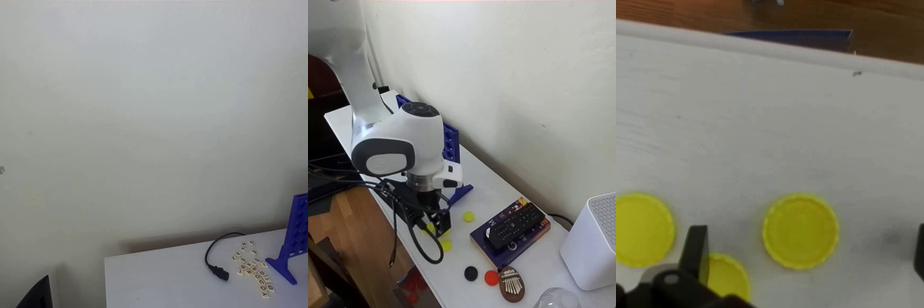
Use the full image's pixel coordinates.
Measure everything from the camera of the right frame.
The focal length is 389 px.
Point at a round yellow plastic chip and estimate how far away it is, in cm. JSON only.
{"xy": [801, 230], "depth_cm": 16.3}
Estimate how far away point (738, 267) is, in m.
0.167
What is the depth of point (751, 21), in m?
0.780
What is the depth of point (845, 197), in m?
0.163
